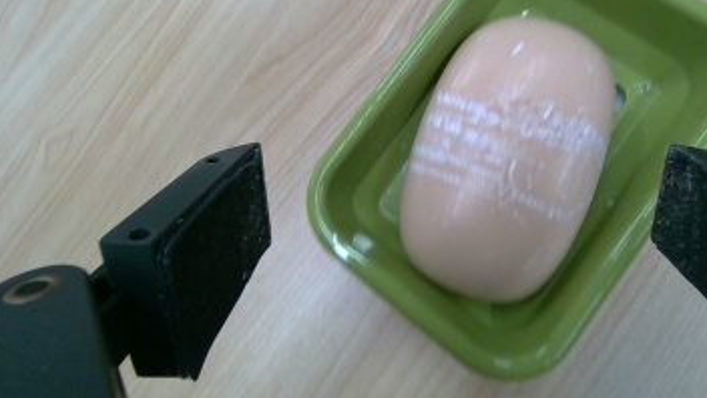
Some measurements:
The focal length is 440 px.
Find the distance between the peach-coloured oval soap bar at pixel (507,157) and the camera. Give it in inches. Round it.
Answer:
5 inches
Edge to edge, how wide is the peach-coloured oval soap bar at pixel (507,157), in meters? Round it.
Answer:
0.06 meters
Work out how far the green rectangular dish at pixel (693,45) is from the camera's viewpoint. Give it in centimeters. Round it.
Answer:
14 centimeters
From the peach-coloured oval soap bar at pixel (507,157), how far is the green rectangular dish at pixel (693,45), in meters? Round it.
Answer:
0.07 meters
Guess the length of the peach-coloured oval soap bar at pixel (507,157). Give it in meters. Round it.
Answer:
0.09 meters
